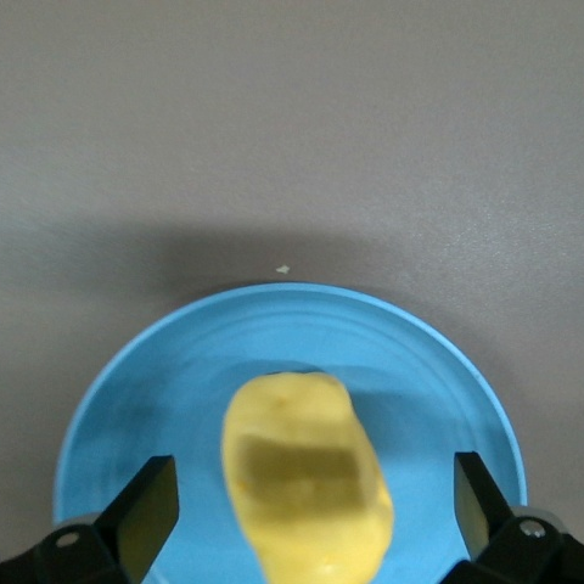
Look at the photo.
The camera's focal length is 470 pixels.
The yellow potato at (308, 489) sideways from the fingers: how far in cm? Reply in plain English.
Measured sideways from the fingers, the position of the yellow potato at (308, 489) is 0.5 cm to the left.

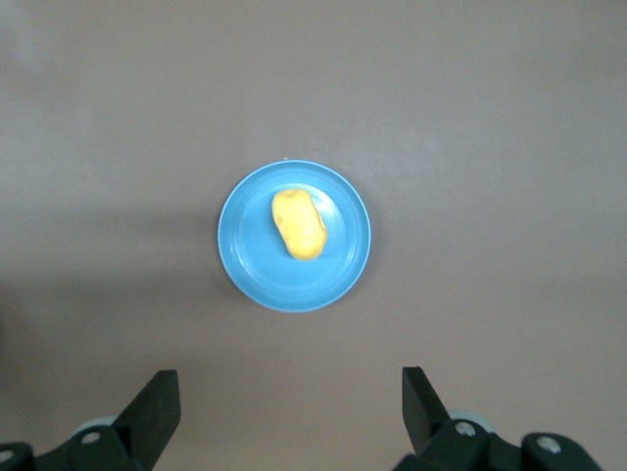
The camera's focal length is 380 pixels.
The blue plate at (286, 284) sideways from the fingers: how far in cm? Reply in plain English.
Measured sideways from the fingers, the position of the blue plate at (286, 284) is 2.6 cm to the left.

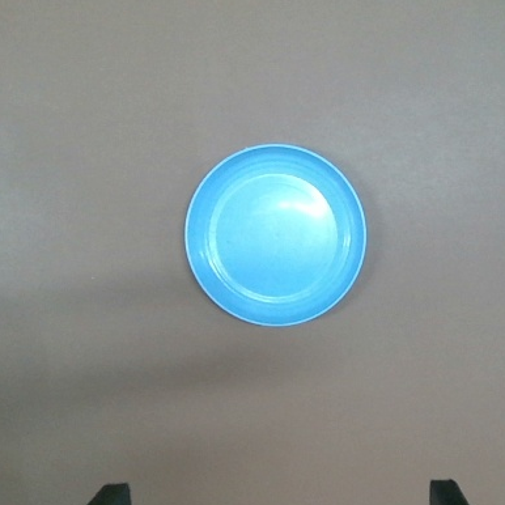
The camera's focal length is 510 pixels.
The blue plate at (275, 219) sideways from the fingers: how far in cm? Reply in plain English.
Measured sideways from the fingers, the position of the blue plate at (275, 219) is 2.9 cm to the left.

